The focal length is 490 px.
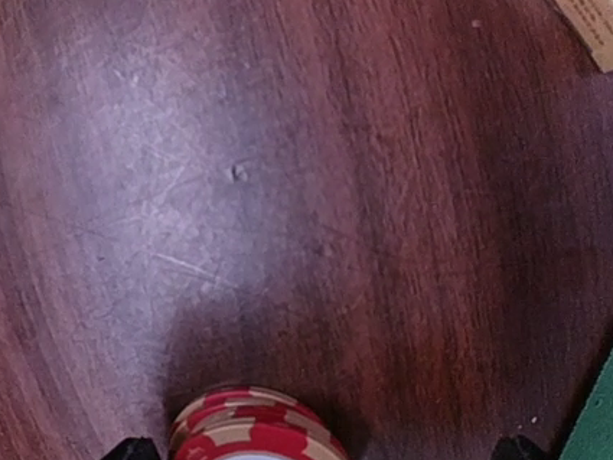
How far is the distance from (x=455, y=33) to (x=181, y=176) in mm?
62

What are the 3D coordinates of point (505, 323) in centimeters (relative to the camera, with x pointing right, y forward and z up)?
(4.2, 9.7, -2.0)

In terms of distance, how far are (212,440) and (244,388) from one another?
0.67 inches

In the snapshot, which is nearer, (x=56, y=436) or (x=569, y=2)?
(x=569, y=2)

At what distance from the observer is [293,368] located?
0.331 feet

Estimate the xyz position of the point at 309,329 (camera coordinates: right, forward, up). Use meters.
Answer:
(0.001, 0.099, -0.020)

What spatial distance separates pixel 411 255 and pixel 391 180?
0.015 metres

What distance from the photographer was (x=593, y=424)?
0.319 feet

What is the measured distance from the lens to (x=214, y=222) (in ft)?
0.319

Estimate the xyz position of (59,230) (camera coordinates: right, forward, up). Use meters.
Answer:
(-0.055, 0.100, 0.000)

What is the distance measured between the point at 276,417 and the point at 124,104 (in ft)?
0.229

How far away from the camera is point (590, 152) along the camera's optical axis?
90mm

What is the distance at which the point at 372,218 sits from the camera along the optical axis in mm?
95

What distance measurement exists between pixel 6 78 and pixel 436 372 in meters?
0.117

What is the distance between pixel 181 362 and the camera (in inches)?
4.03

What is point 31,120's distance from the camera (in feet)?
0.316

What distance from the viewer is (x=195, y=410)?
0.098 metres

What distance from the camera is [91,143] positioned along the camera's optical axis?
96 mm
